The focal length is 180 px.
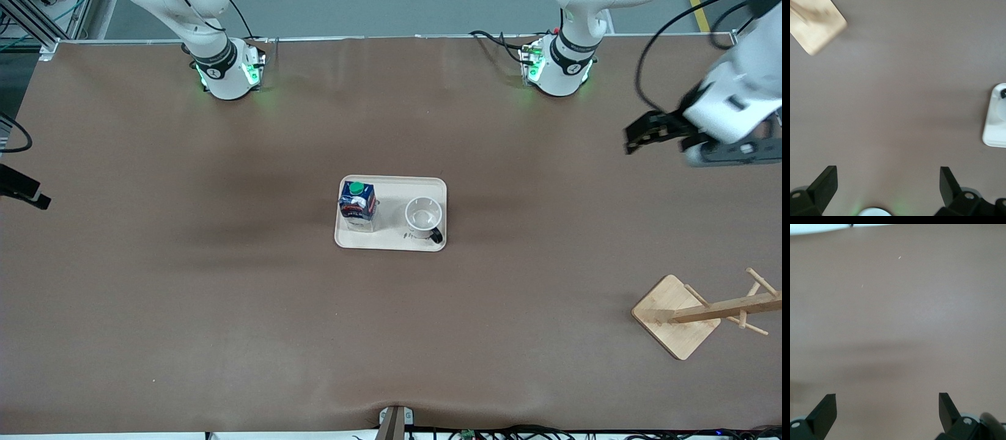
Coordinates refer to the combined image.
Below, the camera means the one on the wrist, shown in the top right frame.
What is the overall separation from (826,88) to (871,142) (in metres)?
0.24

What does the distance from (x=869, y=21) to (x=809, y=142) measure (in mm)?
467

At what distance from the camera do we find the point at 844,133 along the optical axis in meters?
0.62

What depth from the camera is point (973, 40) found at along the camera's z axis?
1.764 ft

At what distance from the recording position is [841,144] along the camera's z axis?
2.057ft

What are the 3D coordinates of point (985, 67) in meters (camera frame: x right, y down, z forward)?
(0.280, -0.129, 0.554)

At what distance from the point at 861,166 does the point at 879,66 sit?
36.7cm

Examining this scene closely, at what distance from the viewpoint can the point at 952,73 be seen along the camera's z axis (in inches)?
22.12

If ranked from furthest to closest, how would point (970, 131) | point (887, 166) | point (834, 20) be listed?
point (887, 166)
point (970, 131)
point (834, 20)

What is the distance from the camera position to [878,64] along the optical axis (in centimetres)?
56.3

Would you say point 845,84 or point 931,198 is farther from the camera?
point 931,198

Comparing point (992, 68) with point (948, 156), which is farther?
point (948, 156)

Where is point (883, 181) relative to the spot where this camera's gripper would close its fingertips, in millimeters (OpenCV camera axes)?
(-45, 212, 490)

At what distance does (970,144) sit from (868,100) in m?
0.39

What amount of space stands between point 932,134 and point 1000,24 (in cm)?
40.3

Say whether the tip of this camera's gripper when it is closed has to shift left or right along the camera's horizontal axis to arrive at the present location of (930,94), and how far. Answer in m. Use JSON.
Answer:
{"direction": "right", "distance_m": 0.117}

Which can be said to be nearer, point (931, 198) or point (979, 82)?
point (979, 82)

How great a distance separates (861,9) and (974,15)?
34.2 centimetres

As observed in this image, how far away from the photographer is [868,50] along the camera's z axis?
1.820 feet

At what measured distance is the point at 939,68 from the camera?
1.835ft

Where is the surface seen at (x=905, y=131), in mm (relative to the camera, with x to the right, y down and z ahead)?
(26, 82, 609)

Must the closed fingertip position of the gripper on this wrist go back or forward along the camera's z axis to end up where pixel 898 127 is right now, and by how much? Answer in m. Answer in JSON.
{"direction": "forward", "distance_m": 0.443}

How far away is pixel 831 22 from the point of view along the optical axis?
53.3 cm

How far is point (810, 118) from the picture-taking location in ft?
2.00

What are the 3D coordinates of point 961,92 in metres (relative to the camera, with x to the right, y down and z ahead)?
(0.210, -0.051, 0.573)

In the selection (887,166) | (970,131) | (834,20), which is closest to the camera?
(834,20)

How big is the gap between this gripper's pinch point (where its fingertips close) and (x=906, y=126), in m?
0.44
